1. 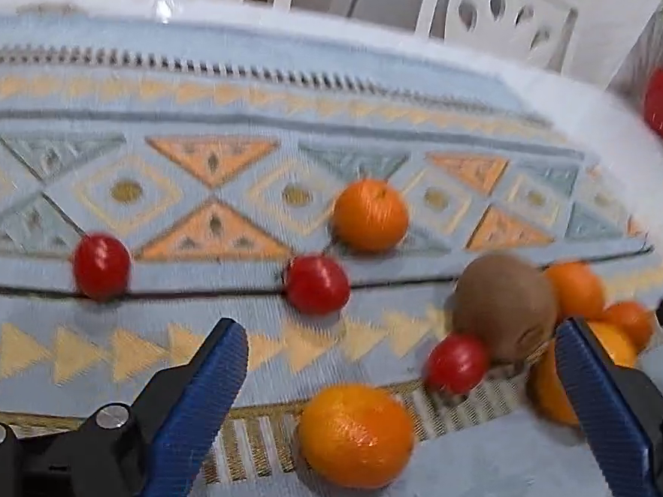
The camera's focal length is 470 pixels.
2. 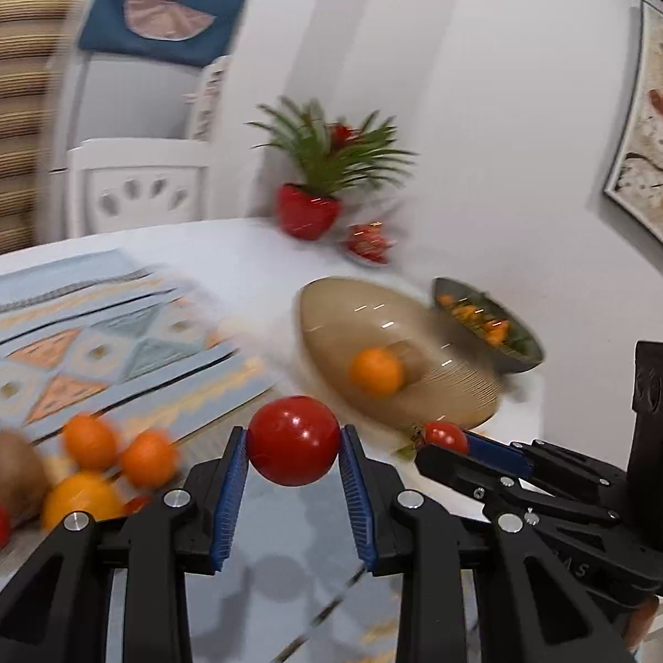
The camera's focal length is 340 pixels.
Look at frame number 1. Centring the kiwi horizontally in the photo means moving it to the left.
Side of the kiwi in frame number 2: left.
